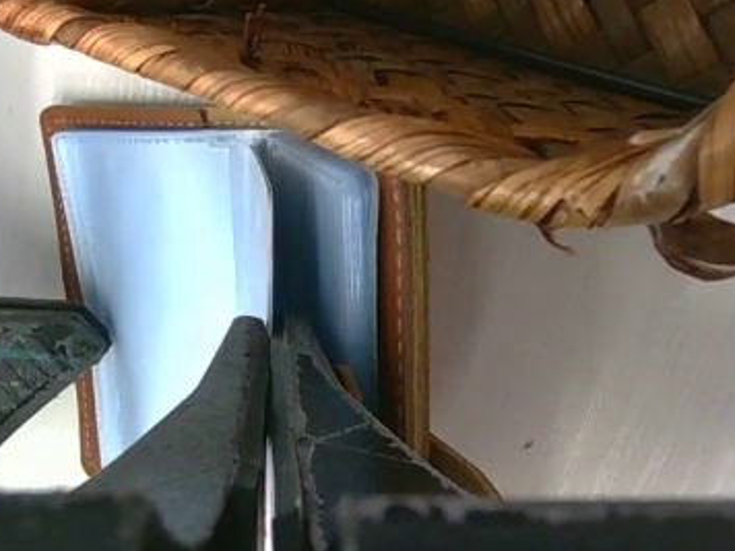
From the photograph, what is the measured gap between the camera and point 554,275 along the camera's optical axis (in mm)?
160

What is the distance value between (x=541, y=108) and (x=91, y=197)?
13.0cm

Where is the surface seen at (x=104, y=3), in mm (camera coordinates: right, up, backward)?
(-37, 38, -121)

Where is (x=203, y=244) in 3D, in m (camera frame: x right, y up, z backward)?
(-0.035, 0.007, -0.189)

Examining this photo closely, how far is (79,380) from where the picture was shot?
9.05 inches

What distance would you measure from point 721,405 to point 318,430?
0.08 metres

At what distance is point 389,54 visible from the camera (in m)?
0.12

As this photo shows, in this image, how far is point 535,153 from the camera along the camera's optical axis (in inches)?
3.10

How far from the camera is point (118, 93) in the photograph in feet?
0.70

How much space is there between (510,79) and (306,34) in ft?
0.10

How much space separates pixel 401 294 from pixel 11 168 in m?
0.15

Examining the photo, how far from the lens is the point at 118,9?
123mm

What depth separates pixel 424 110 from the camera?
3.46 inches

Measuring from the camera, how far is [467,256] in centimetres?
16.9

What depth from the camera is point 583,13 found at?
0.14m

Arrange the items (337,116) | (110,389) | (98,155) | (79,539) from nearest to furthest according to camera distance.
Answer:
1. (79,539)
2. (337,116)
3. (98,155)
4. (110,389)

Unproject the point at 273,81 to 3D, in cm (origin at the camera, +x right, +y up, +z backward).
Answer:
(-1.0, 2.0, -8.9)

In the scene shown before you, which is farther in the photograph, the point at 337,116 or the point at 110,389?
the point at 110,389

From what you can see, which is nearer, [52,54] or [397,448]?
[397,448]

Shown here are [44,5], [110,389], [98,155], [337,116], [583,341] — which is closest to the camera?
[337,116]

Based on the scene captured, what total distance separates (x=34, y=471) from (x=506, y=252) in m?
0.18

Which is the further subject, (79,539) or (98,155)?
(98,155)
